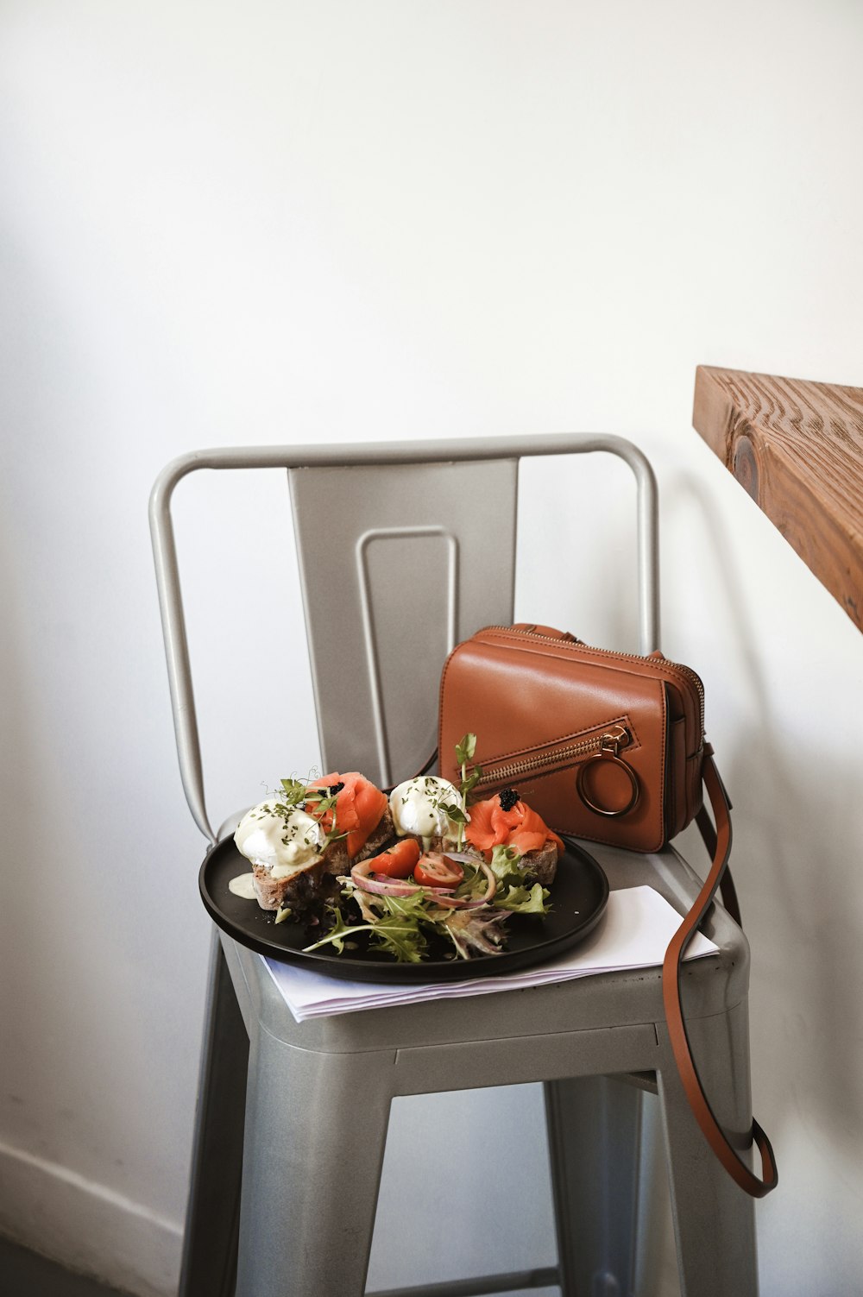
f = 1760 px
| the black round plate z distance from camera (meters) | 1.04 |
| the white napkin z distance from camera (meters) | 1.10 |
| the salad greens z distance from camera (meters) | 1.07 |
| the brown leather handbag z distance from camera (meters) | 1.23 |
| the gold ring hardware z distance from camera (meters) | 1.22 |
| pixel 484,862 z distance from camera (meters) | 1.12 |
